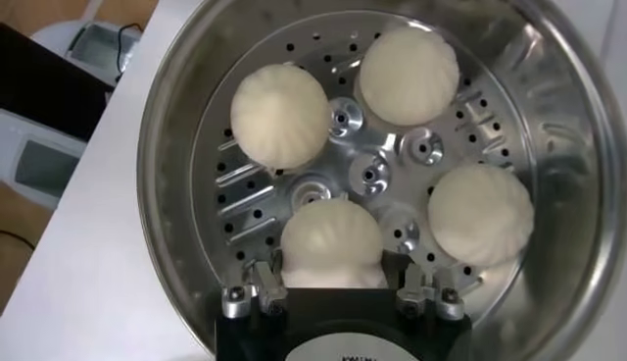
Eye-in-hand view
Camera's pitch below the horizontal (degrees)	80
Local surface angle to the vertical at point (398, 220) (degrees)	87
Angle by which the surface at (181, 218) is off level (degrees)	88
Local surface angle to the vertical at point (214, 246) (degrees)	68
